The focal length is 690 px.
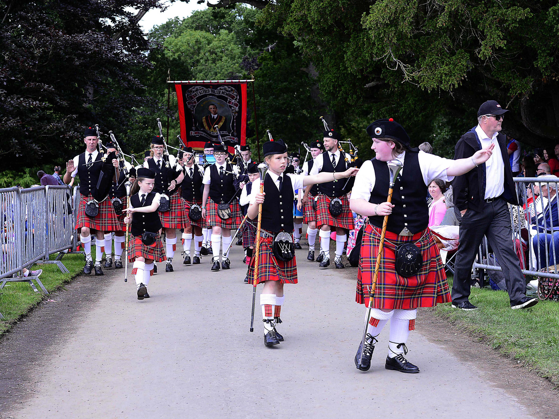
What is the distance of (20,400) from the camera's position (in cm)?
422

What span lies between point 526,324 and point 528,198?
6.81ft

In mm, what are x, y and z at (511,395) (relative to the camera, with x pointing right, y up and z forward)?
(1399, -1125, 4149)

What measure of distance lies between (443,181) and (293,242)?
3.20 meters

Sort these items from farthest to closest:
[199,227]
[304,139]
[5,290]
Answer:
[304,139] > [199,227] > [5,290]

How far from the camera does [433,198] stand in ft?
28.4

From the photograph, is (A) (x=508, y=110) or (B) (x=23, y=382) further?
(A) (x=508, y=110)

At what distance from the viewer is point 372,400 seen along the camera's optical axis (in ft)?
13.5

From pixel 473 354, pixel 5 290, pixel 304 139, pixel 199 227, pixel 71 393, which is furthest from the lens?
pixel 304 139

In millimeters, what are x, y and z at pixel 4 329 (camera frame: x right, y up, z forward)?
(-2472, -1081, 6182)

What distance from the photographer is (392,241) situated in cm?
468

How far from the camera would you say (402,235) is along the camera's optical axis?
15.3 ft

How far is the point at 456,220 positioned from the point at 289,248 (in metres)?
3.50

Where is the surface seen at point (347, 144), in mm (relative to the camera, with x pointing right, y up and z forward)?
(2267, 2168, 23041)

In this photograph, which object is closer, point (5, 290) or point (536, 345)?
point (536, 345)

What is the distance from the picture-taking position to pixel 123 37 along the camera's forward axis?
57.9ft

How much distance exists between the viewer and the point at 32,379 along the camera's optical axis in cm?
472

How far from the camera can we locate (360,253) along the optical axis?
4.79 meters

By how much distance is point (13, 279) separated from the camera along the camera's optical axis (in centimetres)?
796

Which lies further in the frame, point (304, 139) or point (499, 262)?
point (304, 139)

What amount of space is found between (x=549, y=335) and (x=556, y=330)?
156 millimetres

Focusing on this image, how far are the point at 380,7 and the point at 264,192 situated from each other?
20.7ft

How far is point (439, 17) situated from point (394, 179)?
23.9 feet
